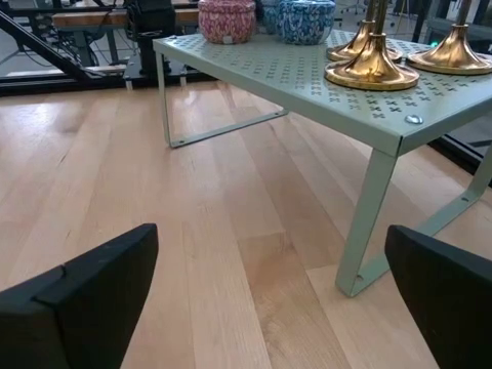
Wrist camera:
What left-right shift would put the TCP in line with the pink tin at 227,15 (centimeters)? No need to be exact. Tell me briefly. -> 3 centimeters left or so.
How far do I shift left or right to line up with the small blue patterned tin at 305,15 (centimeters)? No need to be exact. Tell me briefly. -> 5 centimeters right.
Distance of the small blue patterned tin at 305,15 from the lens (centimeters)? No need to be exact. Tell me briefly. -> Around 34 centimeters.
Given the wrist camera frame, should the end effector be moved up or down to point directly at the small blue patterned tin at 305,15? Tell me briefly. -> Up, in its own frame.
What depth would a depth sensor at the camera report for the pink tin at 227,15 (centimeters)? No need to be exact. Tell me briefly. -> Maybe 35 centimeters.
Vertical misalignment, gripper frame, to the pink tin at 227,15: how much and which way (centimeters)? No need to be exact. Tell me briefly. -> Around 10 centimeters up, I think.
